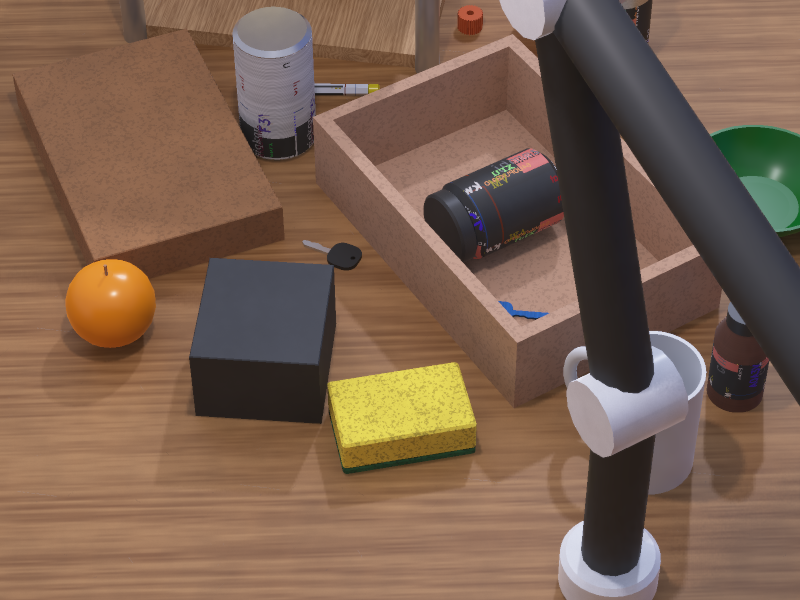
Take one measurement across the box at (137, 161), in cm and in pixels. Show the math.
True size ≈ 16.5 cm
Endpoints: (57, 196), (235, 119)
Size in the image = √((235 − 57)² + (196 − 119)²) = 194 px
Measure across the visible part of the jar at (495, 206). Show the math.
True size ≈ 6.6 cm
Endpoints: (479, 169), (512, 243)
Size in the image = √((512 − 479)² + (243 − 169)²) = 81 px
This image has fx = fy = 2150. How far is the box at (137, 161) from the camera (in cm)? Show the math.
Distance from the camera = focal length × true size / size in the image = 2150 × 16.5 / 194 = 182.9 cm
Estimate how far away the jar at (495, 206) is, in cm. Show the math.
Distance from the camera = focal length × true size / size in the image = 2150 × 6.6 / 81 = 175.2 cm
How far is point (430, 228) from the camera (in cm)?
168.7
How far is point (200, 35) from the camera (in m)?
1.953
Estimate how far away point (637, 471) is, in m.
1.423
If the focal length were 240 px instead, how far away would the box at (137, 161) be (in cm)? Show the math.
Distance from the camera = focal length × true size / size in the image = 240 × 16.5 / 194 = 20.4 cm
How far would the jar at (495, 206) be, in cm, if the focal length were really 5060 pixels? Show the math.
Distance from the camera = focal length × true size / size in the image = 5060 × 6.6 / 81 = 412.3 cm
